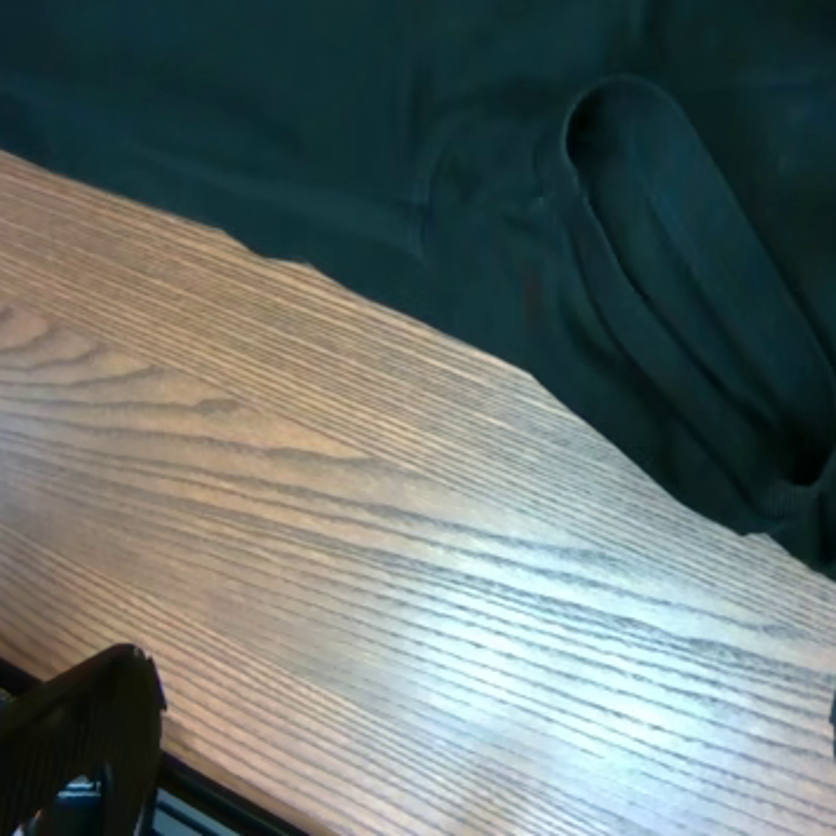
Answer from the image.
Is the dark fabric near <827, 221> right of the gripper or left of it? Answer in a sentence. The side of the gripper that the dark fabric near <827, 221> is on is the right.
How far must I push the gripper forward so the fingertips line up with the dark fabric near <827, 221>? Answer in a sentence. The forward distance from the fingertips along the gripper's axis to the dark fabric near <827, 221> is 18.8 cm.
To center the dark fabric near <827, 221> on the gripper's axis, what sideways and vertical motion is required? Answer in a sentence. In gripper coordinates, pointing the fingers straight at the dark fabric near <827, 221> calls for a shift of 11.0 cm right and 2.3 cm up.
